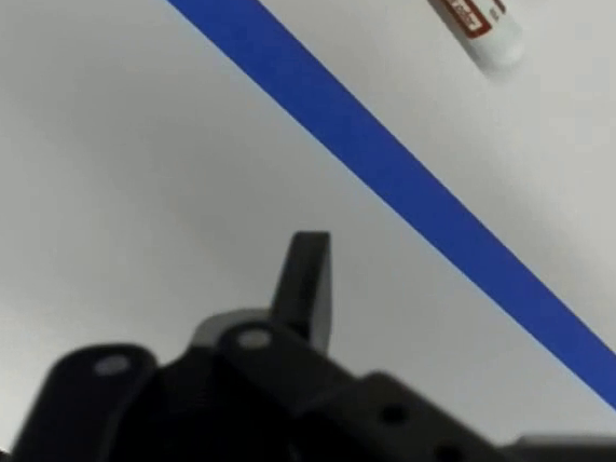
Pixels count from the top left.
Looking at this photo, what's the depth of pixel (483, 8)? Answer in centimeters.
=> 27.3 cm
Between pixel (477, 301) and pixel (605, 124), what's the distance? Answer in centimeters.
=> 10.8 cm
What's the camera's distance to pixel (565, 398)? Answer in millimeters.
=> 427 mm
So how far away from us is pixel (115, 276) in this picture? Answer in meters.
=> 0.360 m
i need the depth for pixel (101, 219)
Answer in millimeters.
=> 341 mm
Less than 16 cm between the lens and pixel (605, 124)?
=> No
